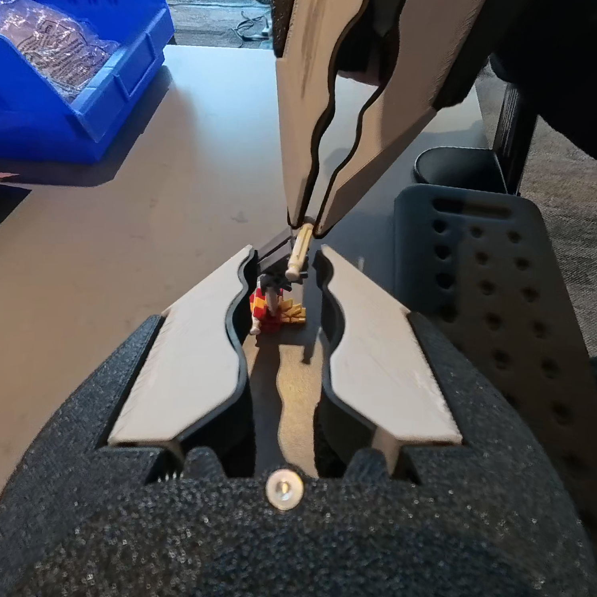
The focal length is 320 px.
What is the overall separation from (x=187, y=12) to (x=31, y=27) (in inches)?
101.35

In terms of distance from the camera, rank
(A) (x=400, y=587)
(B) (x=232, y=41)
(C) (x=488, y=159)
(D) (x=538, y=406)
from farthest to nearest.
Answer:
1. (B) (x=232, y=41)
2. (C) (x=488, y=159)
3. (D) (x=538, y=406)
4. (A) (x=400, y=587)

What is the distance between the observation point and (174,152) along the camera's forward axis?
28.2 centimetres

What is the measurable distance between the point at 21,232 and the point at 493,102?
1.933 metres

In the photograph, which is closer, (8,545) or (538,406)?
(8,545)

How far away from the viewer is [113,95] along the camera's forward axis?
0.258m

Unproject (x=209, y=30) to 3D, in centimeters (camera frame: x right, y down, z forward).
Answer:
(-57.9, -173.9, 197.3)

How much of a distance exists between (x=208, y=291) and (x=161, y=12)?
1.243ft

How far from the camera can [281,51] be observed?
0.116 meters

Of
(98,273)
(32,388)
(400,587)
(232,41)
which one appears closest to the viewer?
(400,587)

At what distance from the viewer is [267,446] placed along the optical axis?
0.554 ft

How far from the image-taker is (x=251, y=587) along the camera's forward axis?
0.142 feet

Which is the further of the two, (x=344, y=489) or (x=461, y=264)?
(x=461, y=264)

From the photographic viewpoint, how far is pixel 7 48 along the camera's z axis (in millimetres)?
183

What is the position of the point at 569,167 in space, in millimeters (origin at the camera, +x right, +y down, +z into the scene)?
(1114, -548, 1332)

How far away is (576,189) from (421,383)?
5.422 ft

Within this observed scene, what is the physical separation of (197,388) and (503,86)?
2.136 meters

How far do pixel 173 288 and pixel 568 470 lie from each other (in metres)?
0.227

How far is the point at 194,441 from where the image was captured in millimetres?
65

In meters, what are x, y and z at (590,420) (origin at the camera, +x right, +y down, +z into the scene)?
(0.135, 0.056, 0.156)

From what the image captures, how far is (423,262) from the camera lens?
0.651 feet

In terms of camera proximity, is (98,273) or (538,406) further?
(98,273)

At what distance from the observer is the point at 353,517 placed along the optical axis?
0.050m
